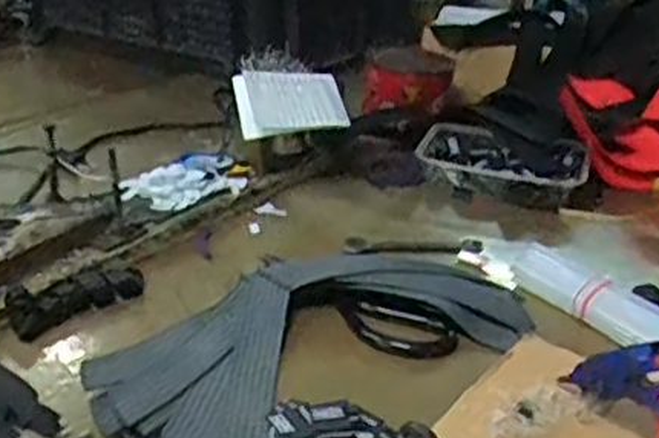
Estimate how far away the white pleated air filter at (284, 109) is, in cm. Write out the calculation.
Edge pixels: (237, 110), (342, 96)
Real size: about 10.2 cm
Apparent size = sqrt((342 - 237)^2 + (110 - 96)^2) = 106 px
Focal length: about 880 px
Depth = focal length * real size / apparent size = 880 * 10.2 / 106 = 84.7 cm
